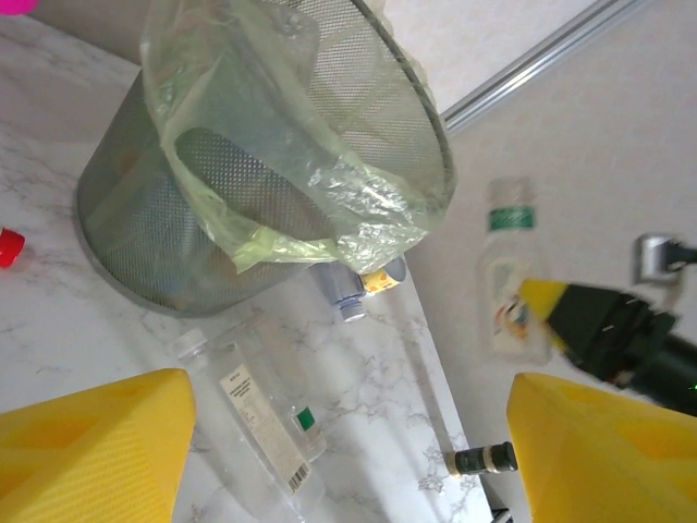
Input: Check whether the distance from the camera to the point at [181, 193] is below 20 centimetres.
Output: No
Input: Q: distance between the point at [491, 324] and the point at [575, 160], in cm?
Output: 53.6
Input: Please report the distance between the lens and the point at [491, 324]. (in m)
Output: 0.348
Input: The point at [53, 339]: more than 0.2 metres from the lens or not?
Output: Yes
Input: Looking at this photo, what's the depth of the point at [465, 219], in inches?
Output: 34.2
